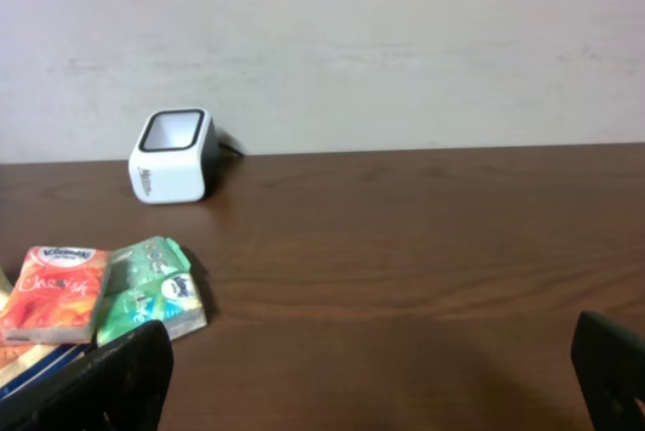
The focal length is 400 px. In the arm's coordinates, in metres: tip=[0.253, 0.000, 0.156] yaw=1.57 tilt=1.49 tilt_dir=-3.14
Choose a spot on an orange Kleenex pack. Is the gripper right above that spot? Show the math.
Orange Kleenex pack: at (49, 311)
Spot straight below the gripper: below the image
Offset right in the image ≈ -0.216 m
Offset up in the image ≈ 0.128 m
Image right, in the arm's axes = (cos(yaw), sin(yaw)) = (cos(1.57), sin(1.57)) = (0.001, 1.000)
Image up, in the arm's axes = (-sin(yaw), cos(yaw)) = (-1.000, 0.001)
Move = offset right × image right + offset up × image up = -0.216 × (0.001, 1.000) + 0.128 × (-1.000, 0.001) = (-0.128, -0.216) m
Goal = tip + move = (0.253, 0.000) + (-0.128, -0.216) = (0.125, -0.216) m
Length of the move = √((-0.128)² + (-0.216)²) = 0.251 m
Lined up (within 0.02 m)? 0.251 ≥ 0.02, so no
